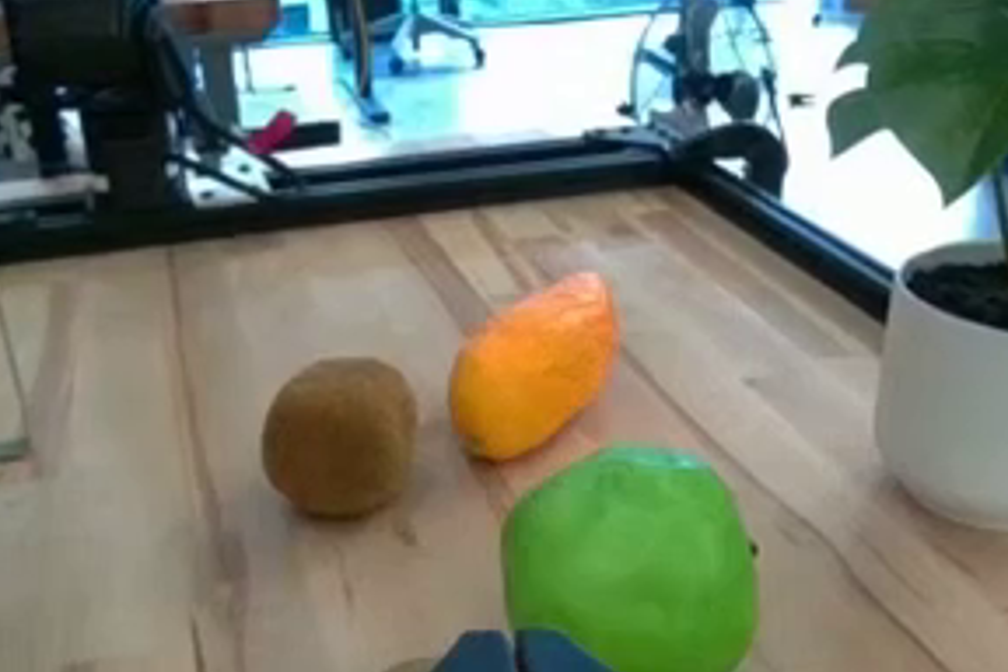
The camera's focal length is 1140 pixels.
Q: Does the small orange fruit at <537, 358> surpass 10 centimetres in width?
A: no
Q: Tell me: the green ball or the small orange fruit at <537, 358>, which is nearer the camera?
A: green ball
